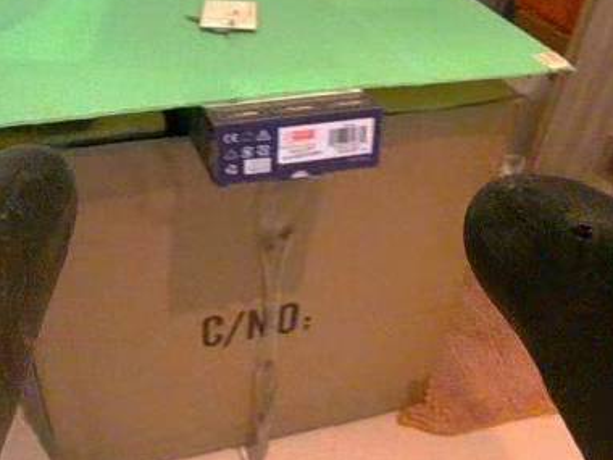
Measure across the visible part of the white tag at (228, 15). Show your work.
True size ≈ 5.2 cm
Edges: (200, 15), (257, 15)
Size in the image = 257 − 200 = 57 px
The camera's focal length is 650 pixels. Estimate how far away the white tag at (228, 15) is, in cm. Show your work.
Distance from the camera = focal length × true size ÷ size in the image = 650 × 5.2 ÷ 57 = 59.3 cm
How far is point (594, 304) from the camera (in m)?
0.07
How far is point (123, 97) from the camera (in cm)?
48.1
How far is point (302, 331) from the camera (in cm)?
70.0
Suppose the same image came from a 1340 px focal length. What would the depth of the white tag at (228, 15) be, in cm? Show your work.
Distance from the camera = focal length × true size ÷ size in the image = 1340 × 5.2 ÷ 57 = 122.2 cm
